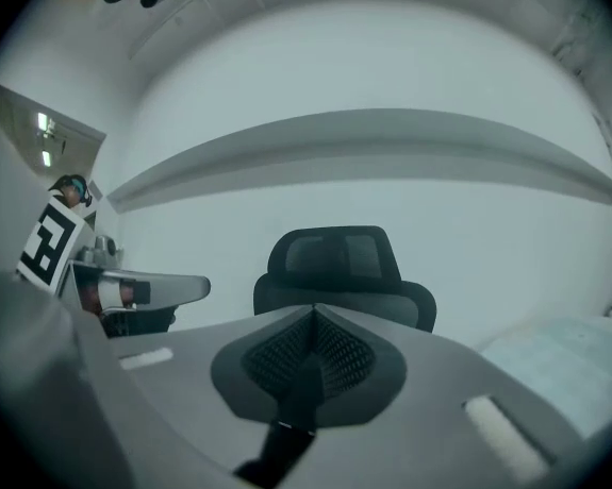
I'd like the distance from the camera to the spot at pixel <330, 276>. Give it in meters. 0.466 m
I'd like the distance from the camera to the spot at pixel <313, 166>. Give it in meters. 0.576 m
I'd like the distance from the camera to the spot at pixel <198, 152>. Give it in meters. 0.586 m
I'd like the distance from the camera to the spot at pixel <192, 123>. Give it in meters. 0.553 m
